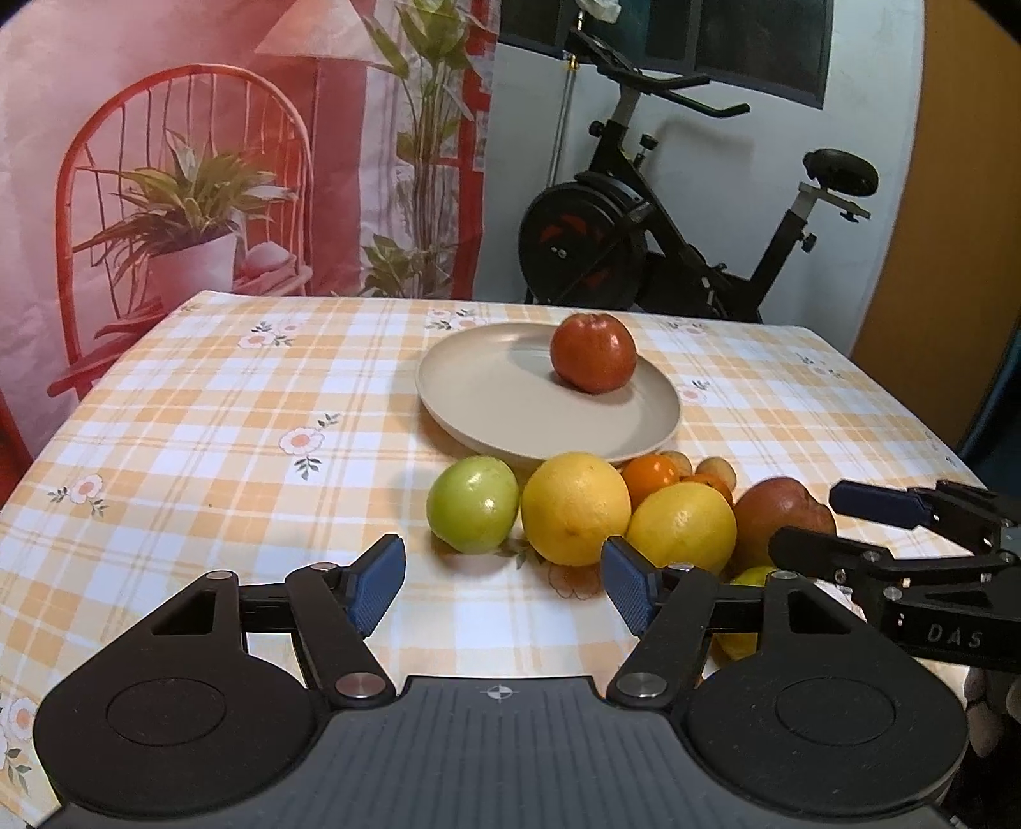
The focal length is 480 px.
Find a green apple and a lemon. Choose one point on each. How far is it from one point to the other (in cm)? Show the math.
Green apple: at (473, 499), depth ≈ 22.4 cm
Lemon: at (575, 502), depth ≈ 21.5 cm
Gap in the image plane ≈ 4.7 cm
Depth gap = 22.4 − 21.5 = 0.9 cm
Straight-line distance = √(gap in the image plane² + depth gap²) = √(4.7² + 0.9²) = 4.8 cm
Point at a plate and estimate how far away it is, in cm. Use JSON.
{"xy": [491, 387], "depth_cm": 36.8}
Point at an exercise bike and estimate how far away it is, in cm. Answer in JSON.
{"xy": [582, 249], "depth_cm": 138.2}
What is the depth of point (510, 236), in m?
1.610
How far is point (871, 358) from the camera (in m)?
0.710
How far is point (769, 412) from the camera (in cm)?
39.1
